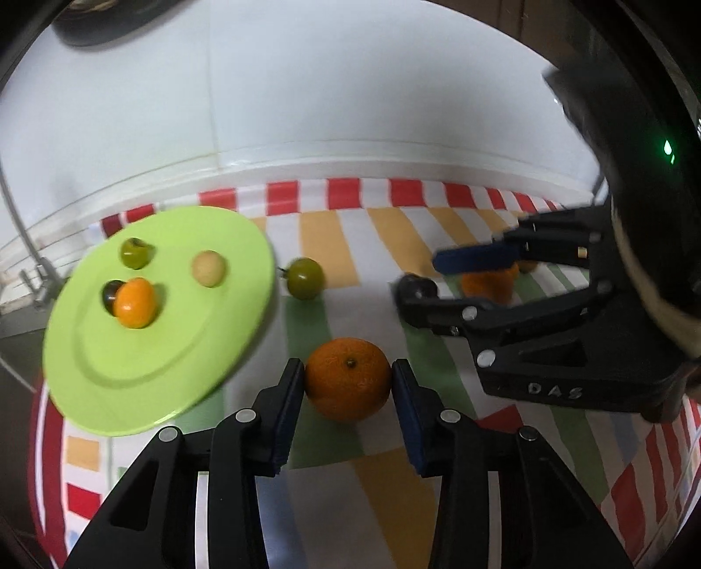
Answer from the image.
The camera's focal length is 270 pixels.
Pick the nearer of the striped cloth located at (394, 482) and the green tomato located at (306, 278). The striped cloth.
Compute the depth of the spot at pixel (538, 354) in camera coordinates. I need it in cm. 7.2 centimetres.
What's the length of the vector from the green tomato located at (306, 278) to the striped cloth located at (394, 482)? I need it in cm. 13.3 centimetres.
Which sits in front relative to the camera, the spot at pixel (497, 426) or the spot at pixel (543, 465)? The spot at pixel (543, 465).
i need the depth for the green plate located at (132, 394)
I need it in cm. 11.5 centimetres.
